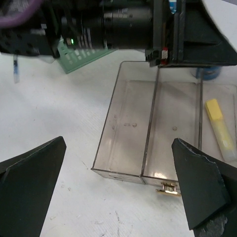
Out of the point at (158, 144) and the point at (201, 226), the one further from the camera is the point at (158, 144).
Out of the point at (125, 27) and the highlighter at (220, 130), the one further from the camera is the highlighter at (220, 130).
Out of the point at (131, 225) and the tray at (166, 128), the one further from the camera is the tray at (166, 128).
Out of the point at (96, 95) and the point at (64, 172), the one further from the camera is the point at (96, 95).
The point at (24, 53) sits 24.6 centimetres from the camera.
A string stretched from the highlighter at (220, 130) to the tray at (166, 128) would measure 9.5 centimetres.
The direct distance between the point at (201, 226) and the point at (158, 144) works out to 26.8 centimetres.
